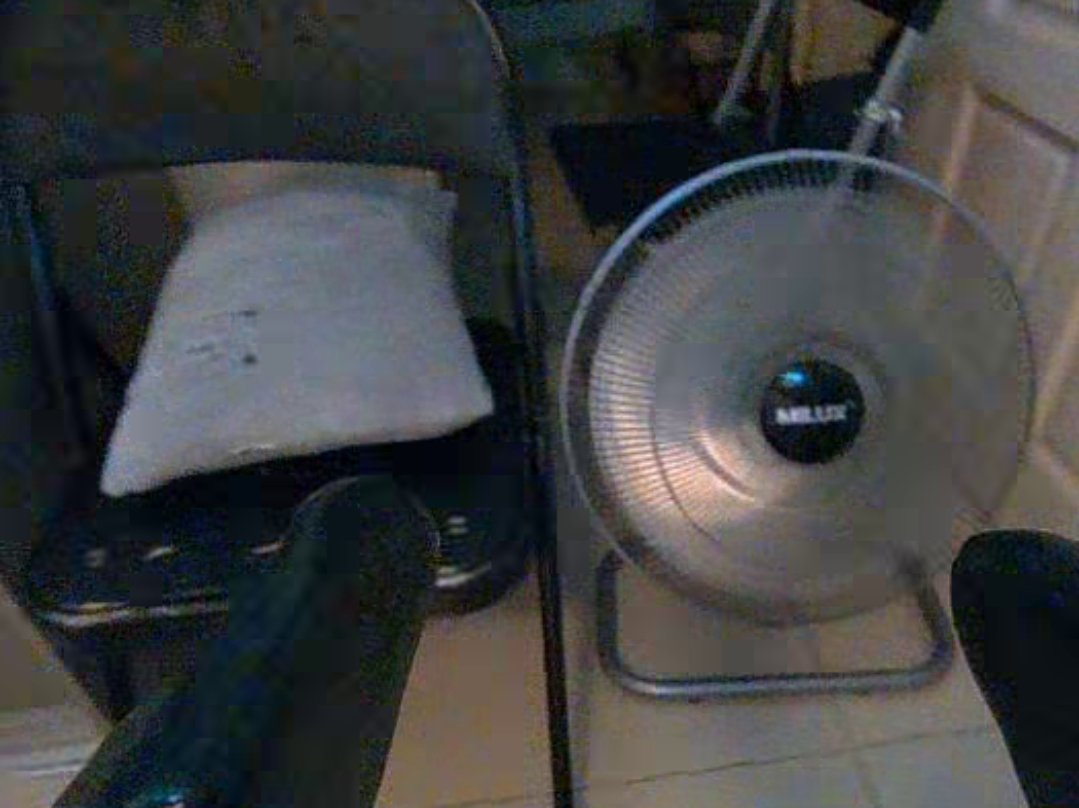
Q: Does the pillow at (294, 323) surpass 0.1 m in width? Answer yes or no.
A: yes
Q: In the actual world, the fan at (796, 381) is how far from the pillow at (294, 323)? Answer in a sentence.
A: A string stretched from the fan at (796, 381) to the pillow at (294, 323) would measure 0.407 m.
